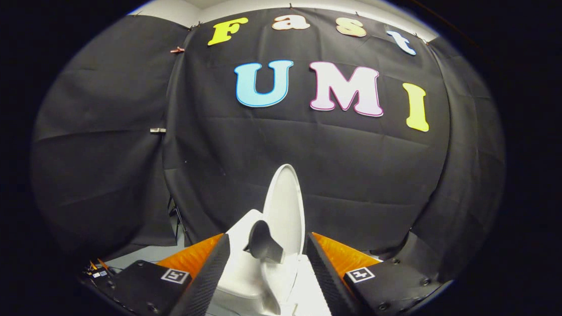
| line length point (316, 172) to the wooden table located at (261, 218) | Not in this picture. |
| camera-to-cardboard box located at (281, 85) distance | Not in the image. |
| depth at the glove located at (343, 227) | Can't see any glove. |
